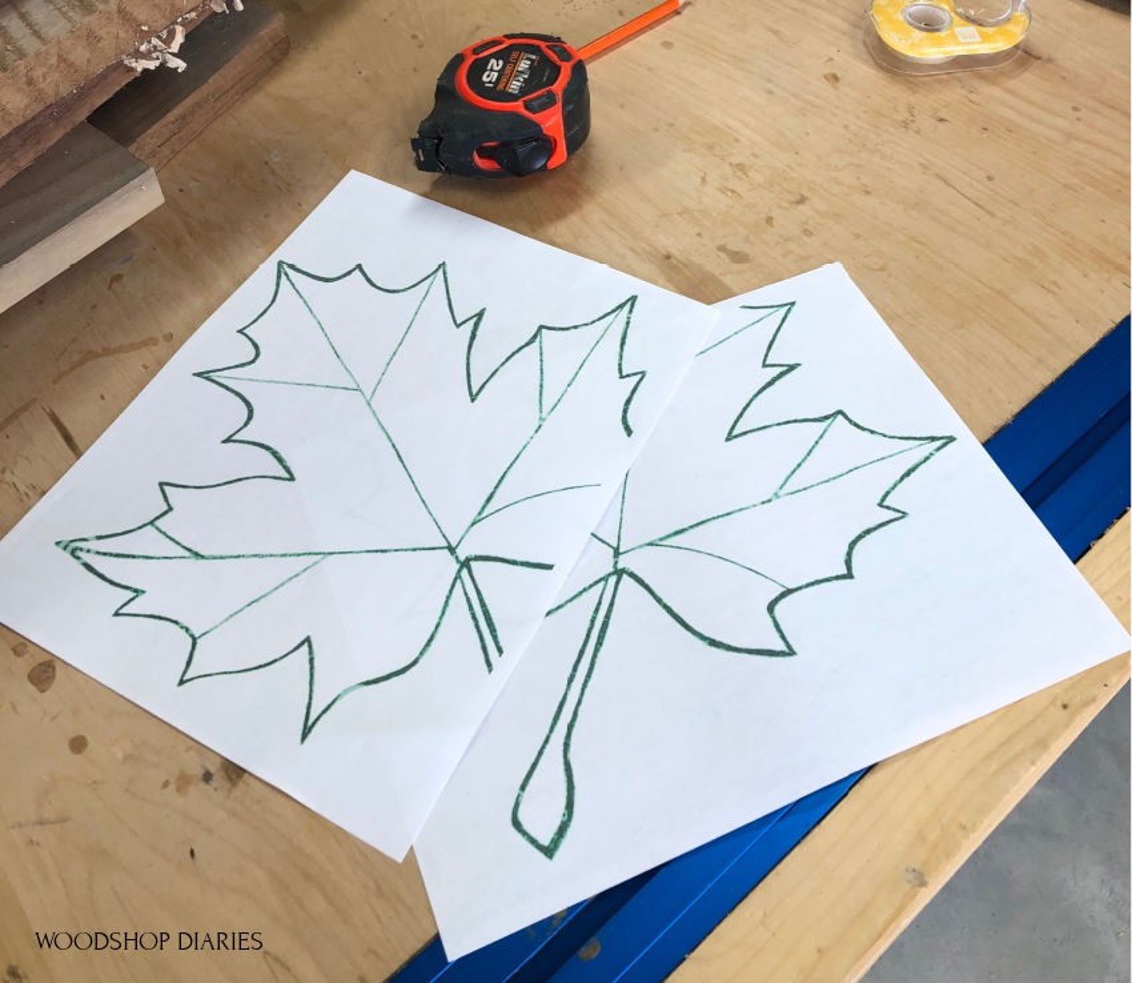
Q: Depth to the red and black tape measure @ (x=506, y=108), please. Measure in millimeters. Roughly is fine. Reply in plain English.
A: 634 mm.
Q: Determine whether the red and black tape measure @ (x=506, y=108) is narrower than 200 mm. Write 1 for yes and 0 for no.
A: 1
